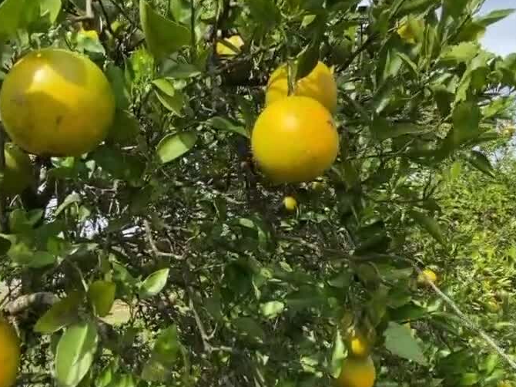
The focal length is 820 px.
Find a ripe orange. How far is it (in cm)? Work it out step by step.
Pixel: (56, 103)
Endpoints: (1, 87), (112, 119)
Apparent size = sqrt((112 - 1)^2 + (119 - 87)^2) = 116 px
Actual size ≈ 7.4 cm
Depth = focal length * actual size / apparent size = 820 * 7.4 / 116 = 52.3 cm
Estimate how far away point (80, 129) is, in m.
0.531
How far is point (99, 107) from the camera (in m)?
0.542
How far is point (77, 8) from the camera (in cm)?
66.1
